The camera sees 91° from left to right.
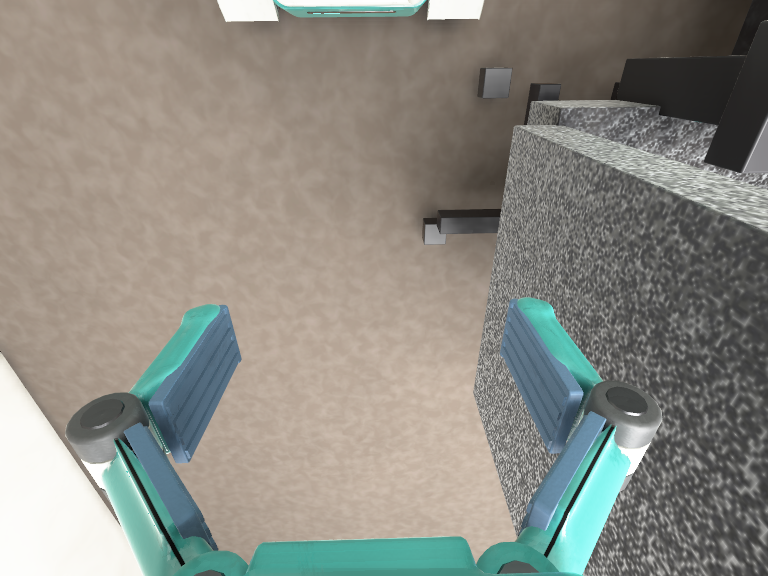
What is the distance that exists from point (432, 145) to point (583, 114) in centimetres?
55.4

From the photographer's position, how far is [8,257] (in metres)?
1.100

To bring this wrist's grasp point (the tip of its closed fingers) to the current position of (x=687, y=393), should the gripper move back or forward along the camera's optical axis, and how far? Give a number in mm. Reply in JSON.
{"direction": "forward", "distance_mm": 74}

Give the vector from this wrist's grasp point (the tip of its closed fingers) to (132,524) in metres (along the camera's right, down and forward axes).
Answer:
(-0.045, 0.032, -0.062)

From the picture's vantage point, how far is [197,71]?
2.864ft

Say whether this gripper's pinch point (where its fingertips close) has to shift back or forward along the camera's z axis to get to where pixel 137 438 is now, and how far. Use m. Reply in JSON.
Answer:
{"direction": "back", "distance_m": 0.054}

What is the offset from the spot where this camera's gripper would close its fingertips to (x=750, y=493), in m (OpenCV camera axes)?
(0.175, 0.081, 0.039)

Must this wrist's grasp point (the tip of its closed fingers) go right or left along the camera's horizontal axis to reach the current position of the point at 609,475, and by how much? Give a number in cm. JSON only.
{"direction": "right", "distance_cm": 5.3}

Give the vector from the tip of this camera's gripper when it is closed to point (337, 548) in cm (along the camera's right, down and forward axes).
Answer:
(-0.2, 2.4, -8.1)

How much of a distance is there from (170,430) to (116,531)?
7.878 ft

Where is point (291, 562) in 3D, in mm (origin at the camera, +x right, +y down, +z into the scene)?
(-13, 39, 53)

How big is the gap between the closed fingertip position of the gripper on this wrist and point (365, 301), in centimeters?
107.3

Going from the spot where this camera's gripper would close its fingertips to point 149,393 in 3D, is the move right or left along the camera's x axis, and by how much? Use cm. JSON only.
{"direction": "left", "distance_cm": 5.5}

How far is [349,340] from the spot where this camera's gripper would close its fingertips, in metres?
1.168

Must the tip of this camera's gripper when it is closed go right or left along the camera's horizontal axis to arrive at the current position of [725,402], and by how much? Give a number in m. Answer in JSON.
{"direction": "right", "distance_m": 0.174}

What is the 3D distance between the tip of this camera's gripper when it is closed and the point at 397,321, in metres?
1.119

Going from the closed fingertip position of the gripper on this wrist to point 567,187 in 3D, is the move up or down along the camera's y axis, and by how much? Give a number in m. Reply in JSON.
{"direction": "up", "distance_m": 0.105}

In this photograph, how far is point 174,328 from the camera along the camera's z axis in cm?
124.4

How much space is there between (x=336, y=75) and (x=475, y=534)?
7.099 ft

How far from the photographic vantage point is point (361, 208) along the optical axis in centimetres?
104.9
